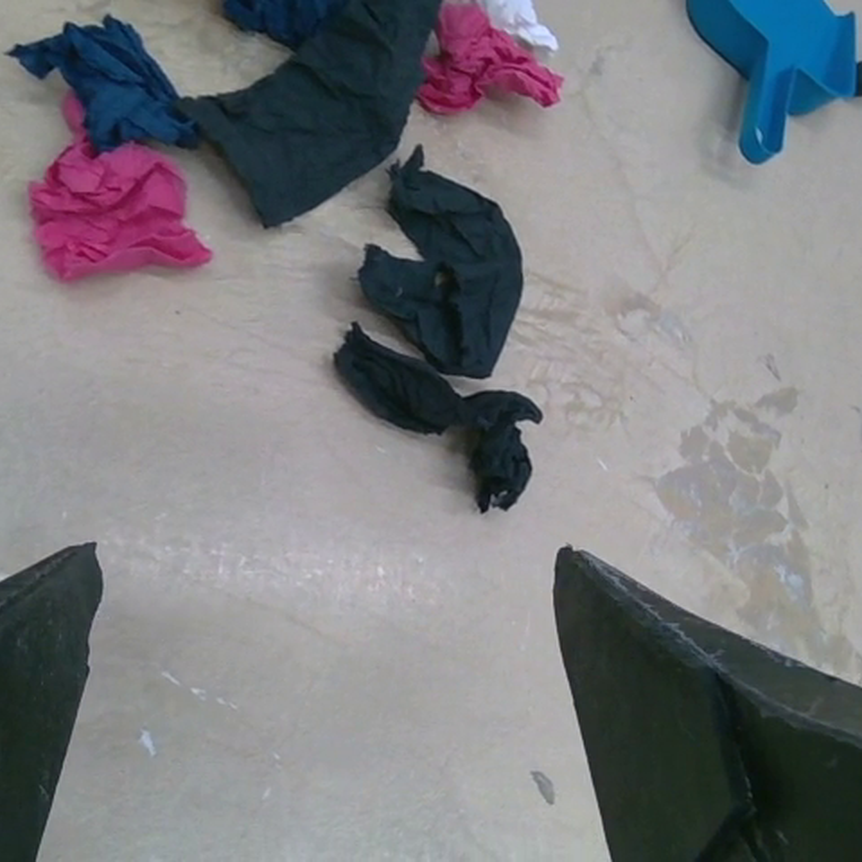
How far past the fingertips, in the pointing direction, is the blue dustpan located at (785, 40)?
=> About 362 millimetres.
lateral delta fingertips to the blue dustpan located at (785, 40)
=> I'd say 240 millimetres right.
